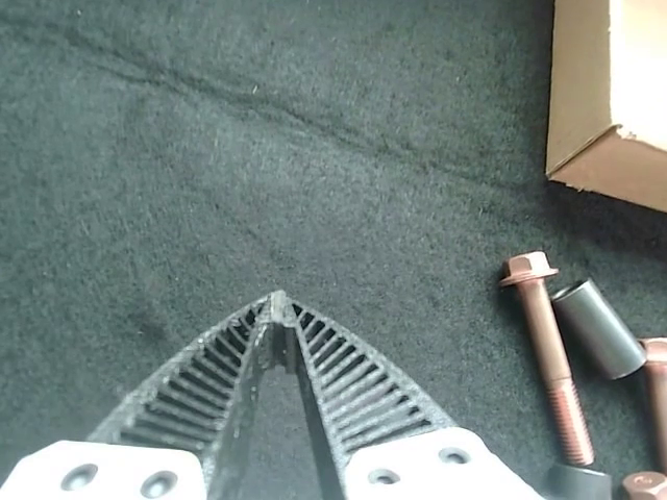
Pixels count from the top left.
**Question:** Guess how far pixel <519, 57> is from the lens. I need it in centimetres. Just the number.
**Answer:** 21.7

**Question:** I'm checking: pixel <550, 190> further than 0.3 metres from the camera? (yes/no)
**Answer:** No.

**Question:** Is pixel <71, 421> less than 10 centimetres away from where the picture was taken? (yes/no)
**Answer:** No.

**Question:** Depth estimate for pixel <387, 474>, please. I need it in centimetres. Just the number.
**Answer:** 7.3

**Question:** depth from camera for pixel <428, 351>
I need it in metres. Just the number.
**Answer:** 0.164

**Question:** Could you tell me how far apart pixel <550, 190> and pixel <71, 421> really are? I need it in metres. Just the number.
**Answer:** 0.191

